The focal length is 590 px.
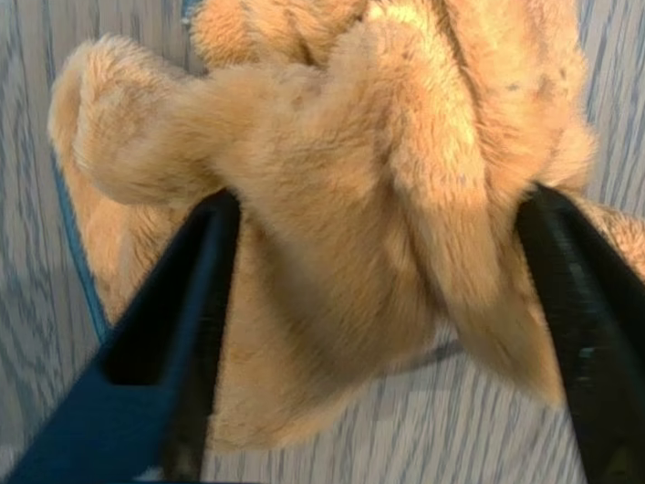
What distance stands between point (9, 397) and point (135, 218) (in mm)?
116

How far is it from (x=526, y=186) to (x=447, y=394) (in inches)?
4.94

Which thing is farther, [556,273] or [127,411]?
[556,273]

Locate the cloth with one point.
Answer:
[388,78]

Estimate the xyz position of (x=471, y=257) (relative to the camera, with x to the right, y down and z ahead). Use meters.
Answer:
(0.028, 0.003, 0.111)

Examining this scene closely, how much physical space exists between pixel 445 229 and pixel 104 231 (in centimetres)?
9.0

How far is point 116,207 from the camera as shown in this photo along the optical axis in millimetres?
139

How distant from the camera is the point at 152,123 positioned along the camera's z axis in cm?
11.1

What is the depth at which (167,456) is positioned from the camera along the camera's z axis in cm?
6.9

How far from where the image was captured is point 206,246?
0.324ft

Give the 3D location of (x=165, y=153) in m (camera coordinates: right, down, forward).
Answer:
(-0.030, -0.017, 0.111)

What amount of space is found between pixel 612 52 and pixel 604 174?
3.6 centimetres

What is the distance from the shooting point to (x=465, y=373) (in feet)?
0.71

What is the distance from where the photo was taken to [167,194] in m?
0.12

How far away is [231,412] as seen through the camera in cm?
14.0

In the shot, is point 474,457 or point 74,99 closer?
point 74,99

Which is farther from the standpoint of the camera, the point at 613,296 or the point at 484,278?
the point at 484,278

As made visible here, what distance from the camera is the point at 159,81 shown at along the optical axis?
11.7 centimetres
